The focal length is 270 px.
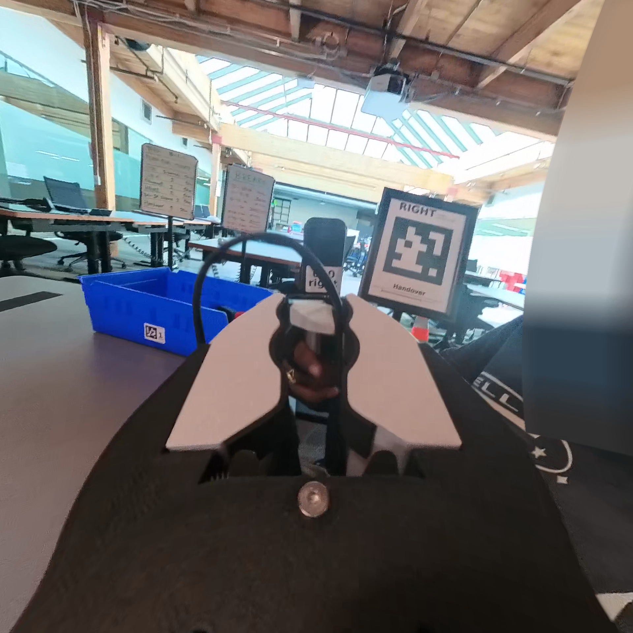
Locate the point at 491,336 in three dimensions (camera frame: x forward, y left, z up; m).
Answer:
(0.350, -0.230, -0.027)

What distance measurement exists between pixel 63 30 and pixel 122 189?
7.120 ft

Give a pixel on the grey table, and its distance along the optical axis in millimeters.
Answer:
(50, 394), 330 millimeters

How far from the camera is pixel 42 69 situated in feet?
12.749

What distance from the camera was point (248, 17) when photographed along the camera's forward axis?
323.7 centimetres

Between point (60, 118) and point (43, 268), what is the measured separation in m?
3.136

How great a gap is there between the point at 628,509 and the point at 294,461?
0.265 m

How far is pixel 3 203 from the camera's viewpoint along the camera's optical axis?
1879mm

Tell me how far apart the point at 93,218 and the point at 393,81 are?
3.370 metres

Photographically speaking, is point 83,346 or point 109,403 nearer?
point 109,403

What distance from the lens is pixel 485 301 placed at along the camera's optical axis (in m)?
2.377

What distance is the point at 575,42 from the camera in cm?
281.5

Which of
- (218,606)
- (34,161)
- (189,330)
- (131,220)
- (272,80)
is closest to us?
(218,606)

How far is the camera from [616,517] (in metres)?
0.169

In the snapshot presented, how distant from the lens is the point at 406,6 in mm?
2682

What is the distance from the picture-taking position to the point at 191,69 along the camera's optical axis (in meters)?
4.622

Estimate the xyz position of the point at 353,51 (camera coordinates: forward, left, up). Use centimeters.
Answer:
(337.9, -47.2, 336.6)

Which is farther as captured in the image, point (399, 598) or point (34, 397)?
point (34, 397)

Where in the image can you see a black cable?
(274, 237)

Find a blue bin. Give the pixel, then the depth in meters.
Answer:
[136,308], 0.449 meters
